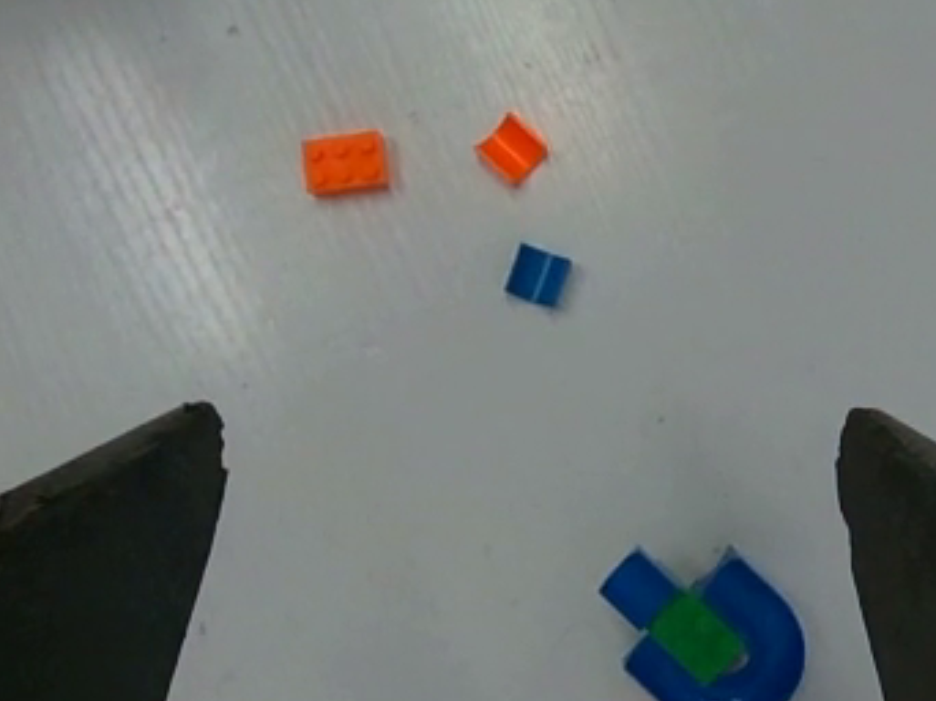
Question: If I stand where the camera is, which way do I move my hand to go from the orange brick seen at (343,165) to the green brick seen at (702,644), right or left?
Answer: right

Question: If a person looks straight into the lens, is the orange brick seen at (343,165) on their right side relative to the green brick seen at (702,644)?
Answer: yes

